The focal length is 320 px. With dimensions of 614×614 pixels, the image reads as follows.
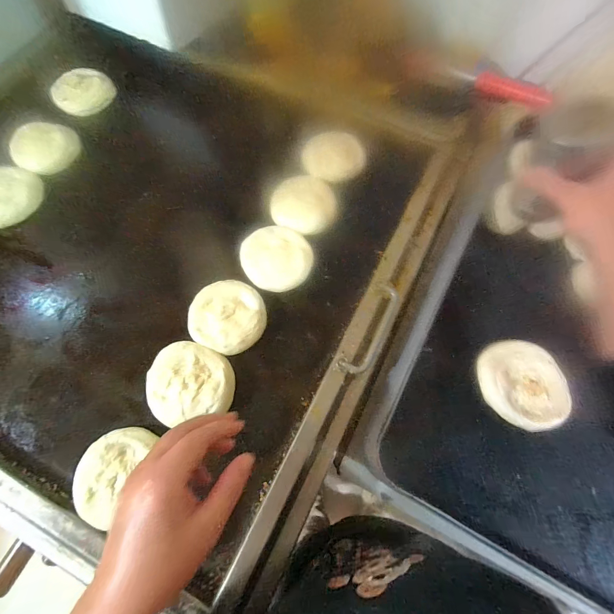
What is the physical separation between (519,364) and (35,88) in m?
1.01

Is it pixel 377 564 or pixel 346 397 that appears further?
pixel 346 397

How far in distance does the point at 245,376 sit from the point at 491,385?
1.004ft

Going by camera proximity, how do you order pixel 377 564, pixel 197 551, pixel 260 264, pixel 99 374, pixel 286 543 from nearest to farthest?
pixel 197 551 < pixel 377 564 < pixel 286 543 < pixel 260 264 < pixel 99 374

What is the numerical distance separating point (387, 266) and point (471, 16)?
0.57 meters

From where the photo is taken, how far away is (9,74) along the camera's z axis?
24.03 inches

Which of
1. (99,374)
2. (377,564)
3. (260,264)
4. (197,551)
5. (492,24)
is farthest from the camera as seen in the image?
(492,24)

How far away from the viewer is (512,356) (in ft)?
1.30

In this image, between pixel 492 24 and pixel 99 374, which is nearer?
pixel 99 374

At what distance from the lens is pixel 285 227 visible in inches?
18.26

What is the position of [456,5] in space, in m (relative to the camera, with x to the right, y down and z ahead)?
(0.290, -0.587, 0.614)

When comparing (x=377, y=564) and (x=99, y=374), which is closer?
(x=377, y=564)

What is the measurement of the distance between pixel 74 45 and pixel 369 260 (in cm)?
77.7

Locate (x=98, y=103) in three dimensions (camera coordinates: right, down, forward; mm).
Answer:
(-348, -341, 529)

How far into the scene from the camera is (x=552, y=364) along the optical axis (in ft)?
1.31

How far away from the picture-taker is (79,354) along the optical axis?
1.520ft

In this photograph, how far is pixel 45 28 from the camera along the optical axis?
24.41 inches

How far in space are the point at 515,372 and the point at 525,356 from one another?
2.5 cm

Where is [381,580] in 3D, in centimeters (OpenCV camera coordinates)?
(6.3, 23.1, 26.6)

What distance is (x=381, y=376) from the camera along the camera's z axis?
0.46 m

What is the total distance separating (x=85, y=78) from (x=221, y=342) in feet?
1.75

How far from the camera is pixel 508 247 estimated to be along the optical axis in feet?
1.53

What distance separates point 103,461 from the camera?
1.175 ft
